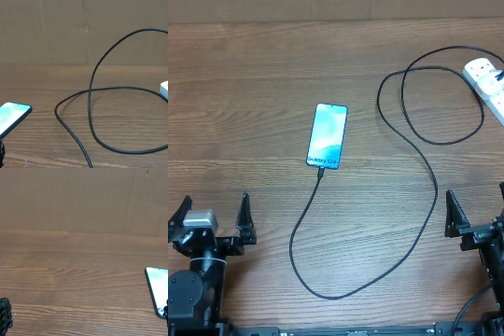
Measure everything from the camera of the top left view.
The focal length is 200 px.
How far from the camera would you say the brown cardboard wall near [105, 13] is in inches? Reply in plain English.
The distance between the lens and the brown cardboard wall near [105, 13] is 22.5 in.

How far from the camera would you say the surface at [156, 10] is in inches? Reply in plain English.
The distance between the lens and the surface at [156, 10] is 20.8 in.

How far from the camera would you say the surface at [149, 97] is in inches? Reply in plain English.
The distance between the lens and the surface at [149, 97] is 17.7 in.

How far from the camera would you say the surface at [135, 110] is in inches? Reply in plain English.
The distance between the lens and the surface at [135, 110] is 16.3 in.

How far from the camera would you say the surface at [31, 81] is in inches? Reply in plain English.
The distance between the lens and the surface at [31, 81] is 23.3 in.

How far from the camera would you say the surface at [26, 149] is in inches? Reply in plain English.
The distance between the lens and the surface at [26, 149] is 14.1 in.

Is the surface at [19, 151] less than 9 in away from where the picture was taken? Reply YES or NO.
NO

